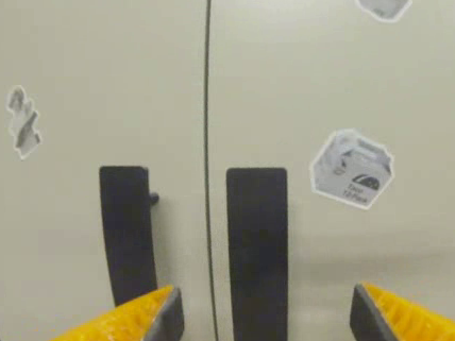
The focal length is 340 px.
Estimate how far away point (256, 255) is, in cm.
16.7
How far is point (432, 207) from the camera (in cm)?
18.7
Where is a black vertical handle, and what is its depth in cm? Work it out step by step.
Location: (256, 186)
Edge pixels: (229, 274), (287, 272)
Size in the image = sqrt((287 - 229)**2 + (274 - 272)**2) = 58 px
Real size ~ 3.0 cm
Depth = focal length * real size / size in the image = 340 * 3.0 / 58 = 17.6 cm
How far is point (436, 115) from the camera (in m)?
0.185
